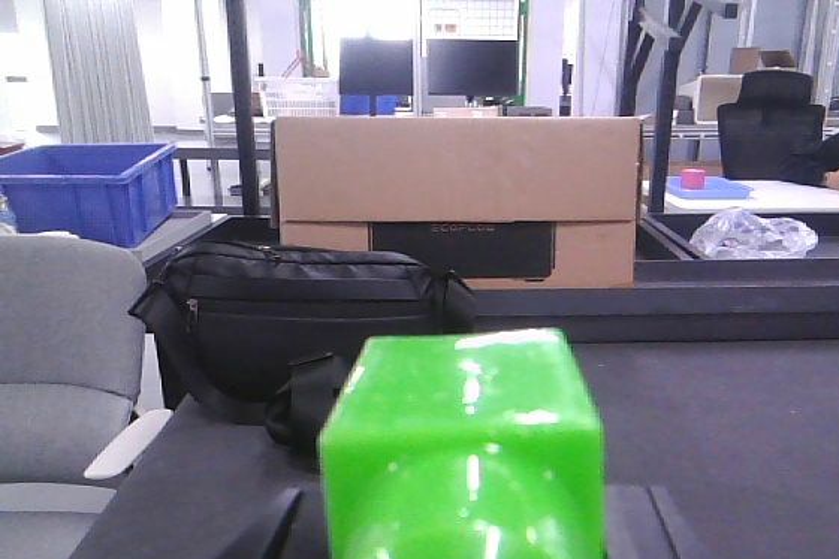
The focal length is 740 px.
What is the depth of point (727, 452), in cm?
70.2
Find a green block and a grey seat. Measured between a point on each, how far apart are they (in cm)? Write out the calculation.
Green block: at (461, 447), depth ≈ 8.7 cm
Grey seat: at (59, 375), depth ≈ 116.8 cm
Gap in the image plane ≈ 63.6 cm
Depth gap = 116.8 − 8.7 = 108.1 cm
Total distance = √(gap in the image plane² + depth gap²) = √(63.6² + 108.1²) = 125.4 cm
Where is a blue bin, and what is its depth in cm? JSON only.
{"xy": [84, 189], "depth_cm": 141.6}
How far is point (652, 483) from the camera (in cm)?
64.8
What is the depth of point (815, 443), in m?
0.718
